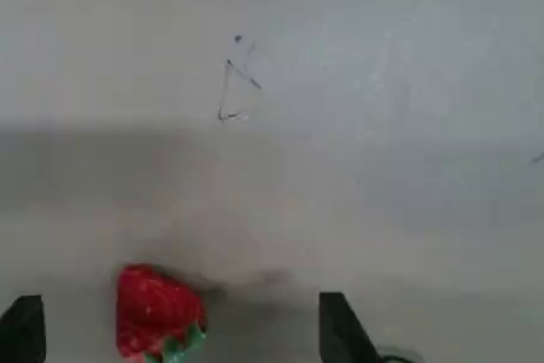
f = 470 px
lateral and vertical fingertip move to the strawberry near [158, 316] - Left 9mm / down 7mm
